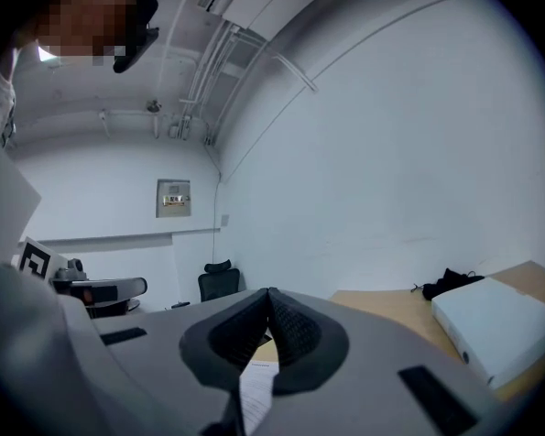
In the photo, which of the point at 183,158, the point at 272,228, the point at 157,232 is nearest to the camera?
the point at 272,228

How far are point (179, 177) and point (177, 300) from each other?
165.5 centimetres

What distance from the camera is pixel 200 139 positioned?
1983 mm

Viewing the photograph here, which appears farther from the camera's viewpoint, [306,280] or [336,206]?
[306,280]

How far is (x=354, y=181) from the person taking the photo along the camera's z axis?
0.63 meters

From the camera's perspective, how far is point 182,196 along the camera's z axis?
1.67 metres

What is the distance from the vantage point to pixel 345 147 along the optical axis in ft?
2.12

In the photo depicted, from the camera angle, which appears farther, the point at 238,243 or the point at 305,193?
the point at 238,243

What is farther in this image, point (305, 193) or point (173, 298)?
point (173, 298)

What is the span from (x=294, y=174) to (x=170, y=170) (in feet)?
5.79

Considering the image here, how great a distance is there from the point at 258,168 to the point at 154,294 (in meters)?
1.90

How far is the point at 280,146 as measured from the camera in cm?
102.2

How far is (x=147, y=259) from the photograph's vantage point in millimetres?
1298

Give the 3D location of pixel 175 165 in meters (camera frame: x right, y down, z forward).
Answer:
(-1.396, -0.768, 1.685)

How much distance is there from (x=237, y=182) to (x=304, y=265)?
1219 mm

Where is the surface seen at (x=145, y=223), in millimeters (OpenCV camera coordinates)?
(-1531, 65, 1309)

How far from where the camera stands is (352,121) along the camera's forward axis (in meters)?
0.60

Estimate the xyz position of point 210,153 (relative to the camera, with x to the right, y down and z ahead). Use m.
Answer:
(-1.021, -1.070, 2.048)

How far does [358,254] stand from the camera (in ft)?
2.05

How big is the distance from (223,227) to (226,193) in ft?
1.59

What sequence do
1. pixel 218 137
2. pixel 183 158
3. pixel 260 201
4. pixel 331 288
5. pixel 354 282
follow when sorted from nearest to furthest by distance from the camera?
pixel 354 282, pixel 331 288, pixel 260 201, pixel 183 158, pixel 218 137

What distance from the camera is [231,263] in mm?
1659

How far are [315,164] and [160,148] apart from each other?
2.18 m
